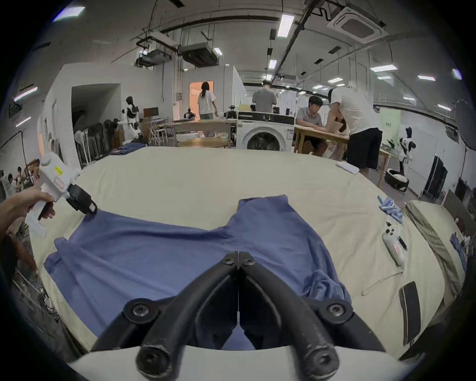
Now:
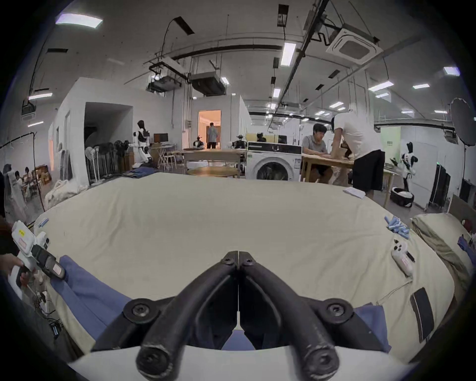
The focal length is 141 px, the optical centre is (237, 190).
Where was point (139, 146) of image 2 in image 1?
[128, 123]
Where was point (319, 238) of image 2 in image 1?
[305, 211]
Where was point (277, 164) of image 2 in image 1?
[268, 134]
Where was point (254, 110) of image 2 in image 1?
[249, 81]
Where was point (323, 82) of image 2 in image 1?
[322, 56]
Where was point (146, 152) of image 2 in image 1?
[135, 128]
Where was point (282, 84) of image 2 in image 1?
[279, 55]
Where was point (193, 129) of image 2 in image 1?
[184, 101]
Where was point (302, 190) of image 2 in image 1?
[292, 161]
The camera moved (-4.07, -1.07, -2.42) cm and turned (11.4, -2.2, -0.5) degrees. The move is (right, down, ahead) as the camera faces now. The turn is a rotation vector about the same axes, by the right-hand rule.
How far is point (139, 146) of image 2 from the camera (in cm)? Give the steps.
Match in image 1: (128, 123)
Lens distortion: too large to triangulate
Depth by eye ≈ 309.3 cm
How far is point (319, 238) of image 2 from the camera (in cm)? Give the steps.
Match in image 1: (305, 211)
Lens distortion: too large to triangulate
Depth by eye ≈ 36.7 cm
